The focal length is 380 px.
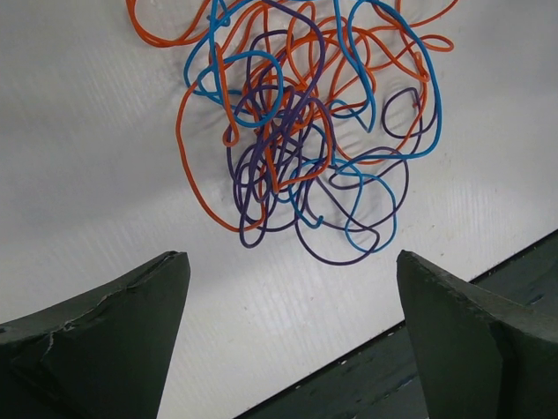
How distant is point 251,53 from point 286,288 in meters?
0.14

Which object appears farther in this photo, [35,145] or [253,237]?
[253,237]

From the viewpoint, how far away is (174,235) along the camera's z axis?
204 mm

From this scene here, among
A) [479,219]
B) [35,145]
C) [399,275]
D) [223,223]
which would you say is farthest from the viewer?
[479,219]

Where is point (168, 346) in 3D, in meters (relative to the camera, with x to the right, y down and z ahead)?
(-0.037, 0.046, 0.130)

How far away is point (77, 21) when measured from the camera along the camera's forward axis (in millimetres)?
156

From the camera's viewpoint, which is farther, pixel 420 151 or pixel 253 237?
pixel 420 151

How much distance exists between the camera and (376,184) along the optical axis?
23.9 cm

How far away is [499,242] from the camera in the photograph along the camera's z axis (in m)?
0.30

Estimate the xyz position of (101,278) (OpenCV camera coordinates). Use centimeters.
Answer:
(-9.0, 3.5, 19.8)

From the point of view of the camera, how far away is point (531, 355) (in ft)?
0.20

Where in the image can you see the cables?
(305, 130)

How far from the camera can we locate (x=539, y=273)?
339 mm

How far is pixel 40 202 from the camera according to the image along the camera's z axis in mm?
176

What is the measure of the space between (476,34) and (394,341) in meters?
0.23

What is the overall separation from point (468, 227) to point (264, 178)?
174 millimetres

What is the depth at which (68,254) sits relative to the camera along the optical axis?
0.617 ft

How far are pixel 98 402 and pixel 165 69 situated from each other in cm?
13.8
